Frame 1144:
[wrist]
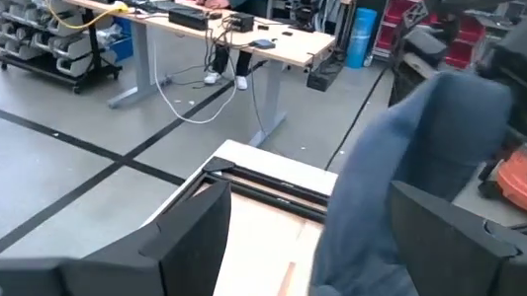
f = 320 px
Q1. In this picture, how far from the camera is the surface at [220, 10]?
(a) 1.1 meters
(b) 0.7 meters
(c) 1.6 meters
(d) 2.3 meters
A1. (d) 2.3 meters

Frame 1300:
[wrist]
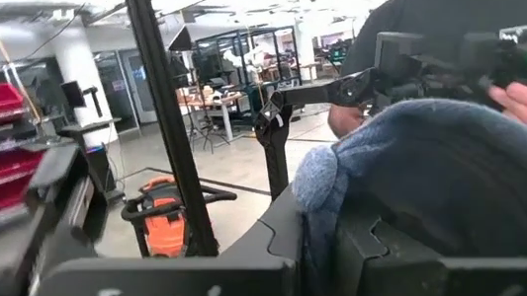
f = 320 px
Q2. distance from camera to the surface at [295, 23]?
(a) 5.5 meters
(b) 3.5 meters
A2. (a) 5.5 meters

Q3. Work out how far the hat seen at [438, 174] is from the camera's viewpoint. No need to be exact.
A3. 0.1 meters

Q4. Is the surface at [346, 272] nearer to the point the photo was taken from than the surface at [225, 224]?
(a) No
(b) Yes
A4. (b) Yes

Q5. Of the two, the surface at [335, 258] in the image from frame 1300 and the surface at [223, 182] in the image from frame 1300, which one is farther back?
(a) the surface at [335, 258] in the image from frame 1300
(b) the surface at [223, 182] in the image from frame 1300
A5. (b) the surface at [223, 182] in the image from frame 1300

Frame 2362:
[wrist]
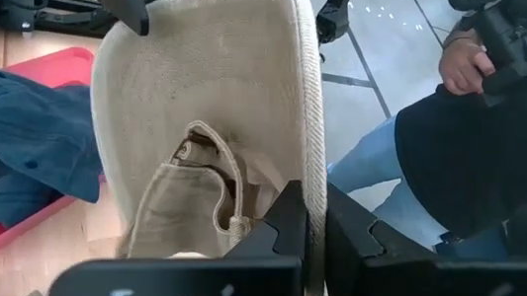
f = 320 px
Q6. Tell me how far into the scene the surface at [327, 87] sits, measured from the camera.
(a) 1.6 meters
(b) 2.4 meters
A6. (b) 2.4 meters

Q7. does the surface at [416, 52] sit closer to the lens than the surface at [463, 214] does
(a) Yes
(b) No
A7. (b) No

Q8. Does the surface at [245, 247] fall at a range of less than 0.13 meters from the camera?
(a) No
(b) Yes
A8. (b) Yes

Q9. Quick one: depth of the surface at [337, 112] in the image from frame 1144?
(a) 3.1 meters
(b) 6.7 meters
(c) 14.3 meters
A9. (a) 3.1 meters

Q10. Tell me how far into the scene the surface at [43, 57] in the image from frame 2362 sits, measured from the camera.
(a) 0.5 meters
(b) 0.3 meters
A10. (a) 0.5 meters

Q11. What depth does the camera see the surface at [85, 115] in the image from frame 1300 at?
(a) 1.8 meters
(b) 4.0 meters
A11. (b) 4.0 meters

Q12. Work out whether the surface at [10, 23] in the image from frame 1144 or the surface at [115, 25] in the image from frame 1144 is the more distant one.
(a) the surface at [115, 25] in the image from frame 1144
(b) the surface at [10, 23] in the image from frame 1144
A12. (a) the surface at [115, 25] in the image from frame 1144

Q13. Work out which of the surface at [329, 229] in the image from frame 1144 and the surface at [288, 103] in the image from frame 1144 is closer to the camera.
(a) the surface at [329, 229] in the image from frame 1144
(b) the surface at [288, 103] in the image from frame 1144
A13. (a) the surface at [329, 229] in the image from frame 1144

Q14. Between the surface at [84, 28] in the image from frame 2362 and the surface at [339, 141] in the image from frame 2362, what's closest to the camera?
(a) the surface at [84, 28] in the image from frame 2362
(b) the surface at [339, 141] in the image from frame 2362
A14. (a) the surface at [84, 28] in the image from frame 2362

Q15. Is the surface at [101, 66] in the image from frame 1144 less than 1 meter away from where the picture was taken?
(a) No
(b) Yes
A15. (a) No

